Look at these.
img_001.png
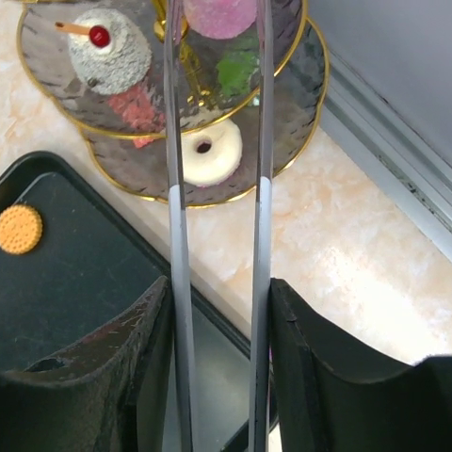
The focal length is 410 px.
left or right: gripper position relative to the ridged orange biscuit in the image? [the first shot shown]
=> right
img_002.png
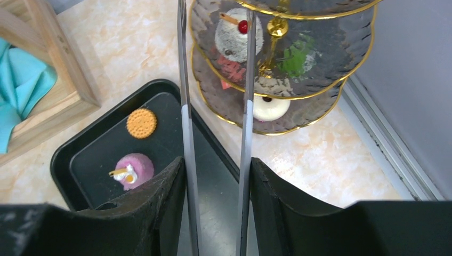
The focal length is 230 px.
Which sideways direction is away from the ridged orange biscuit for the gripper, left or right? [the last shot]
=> right
